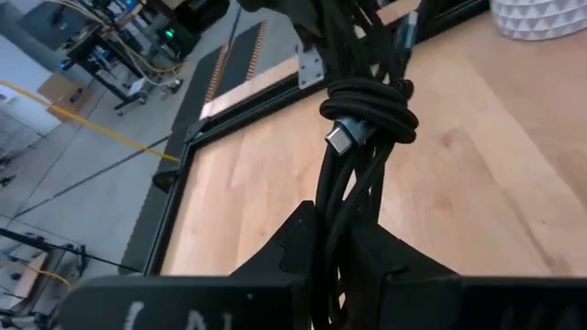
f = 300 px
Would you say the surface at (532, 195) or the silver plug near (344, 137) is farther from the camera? the surface at (532, 195)
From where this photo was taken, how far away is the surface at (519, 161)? 30.4cm
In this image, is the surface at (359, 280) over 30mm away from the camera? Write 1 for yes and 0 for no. 1
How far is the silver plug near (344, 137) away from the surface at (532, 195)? 28.1cm
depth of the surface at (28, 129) 523.7cm
